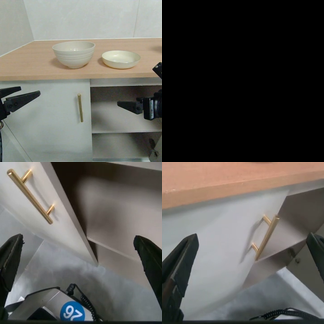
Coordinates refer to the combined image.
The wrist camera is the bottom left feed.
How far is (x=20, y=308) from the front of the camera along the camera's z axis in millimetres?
636

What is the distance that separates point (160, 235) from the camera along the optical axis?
39.4cm

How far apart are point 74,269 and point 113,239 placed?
1.524 ft

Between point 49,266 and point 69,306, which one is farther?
point 49,266

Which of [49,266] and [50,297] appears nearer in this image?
[50,297]

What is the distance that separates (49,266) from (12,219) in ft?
1.201

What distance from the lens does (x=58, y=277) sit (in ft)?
2.798

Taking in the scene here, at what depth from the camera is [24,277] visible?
0.907m

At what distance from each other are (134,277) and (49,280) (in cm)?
47.9

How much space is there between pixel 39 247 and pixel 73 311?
0.506 m

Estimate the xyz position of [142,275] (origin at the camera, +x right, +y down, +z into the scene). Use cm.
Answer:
(24.6, 13.2, 61.4)

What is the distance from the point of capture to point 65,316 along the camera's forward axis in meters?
0.562

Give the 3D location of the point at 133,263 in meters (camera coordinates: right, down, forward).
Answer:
(0.215, 0.086, 0.626)

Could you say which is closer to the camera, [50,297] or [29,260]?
[50,297]

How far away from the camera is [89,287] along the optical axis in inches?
31.31

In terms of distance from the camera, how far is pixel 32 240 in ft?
2.843

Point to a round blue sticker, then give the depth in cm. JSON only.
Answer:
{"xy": [73, 311], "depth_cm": 56.3}

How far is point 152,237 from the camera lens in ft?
1.311
